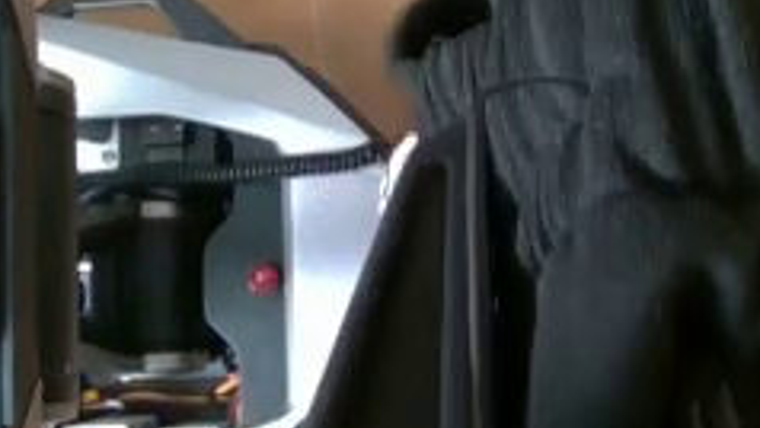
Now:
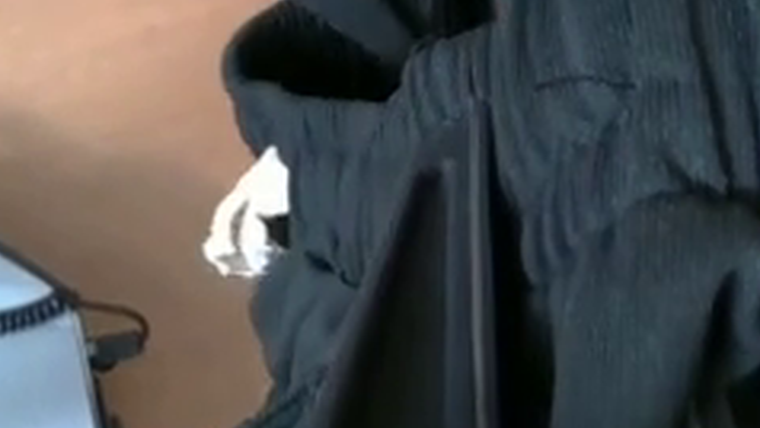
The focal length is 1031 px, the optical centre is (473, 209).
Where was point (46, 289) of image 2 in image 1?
[363, 137]
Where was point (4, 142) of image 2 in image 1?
out of view
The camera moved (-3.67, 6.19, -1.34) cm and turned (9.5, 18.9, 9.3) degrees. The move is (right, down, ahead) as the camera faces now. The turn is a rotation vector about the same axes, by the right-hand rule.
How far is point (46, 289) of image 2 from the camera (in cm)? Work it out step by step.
Same point in image 1: (363, 137)
Lens distortion: small
Without the rotation = (363, 137) rotated by (-9.5, -18.9, -9.3) degrees = (-5, 361)
Parallax in y = 361 - 289 = 72 px
Pixels from centre = 361 - 209 = 152 px
Depth = (focal length * move down - pixels from centre * move ahead) / parallax = (1031 * 6.19 - 152 * (-1.34)) / 72 = (6381.89 - (-203.68)) / 72 = 6585.57 / 72 = 91.5 cm
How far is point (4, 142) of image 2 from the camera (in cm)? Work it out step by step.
Same point in image 1: out of view, so can't triangulate
Estimated depth ≈ 121.4 cm
